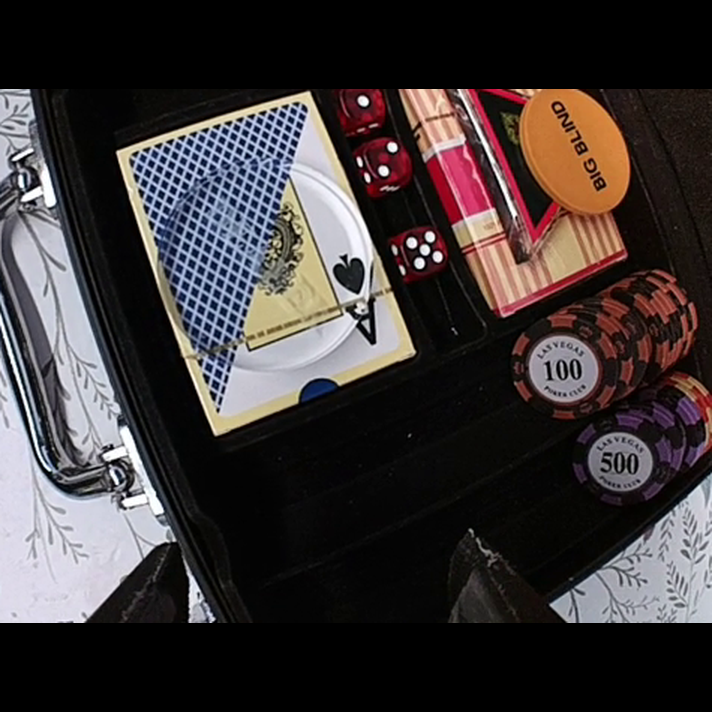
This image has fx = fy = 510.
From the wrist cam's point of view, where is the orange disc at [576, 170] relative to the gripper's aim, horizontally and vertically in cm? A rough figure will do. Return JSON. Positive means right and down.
{"right_cm": 9, "down_cm": -6}
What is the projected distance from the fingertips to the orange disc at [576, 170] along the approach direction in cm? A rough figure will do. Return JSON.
{"result_cm": 10}
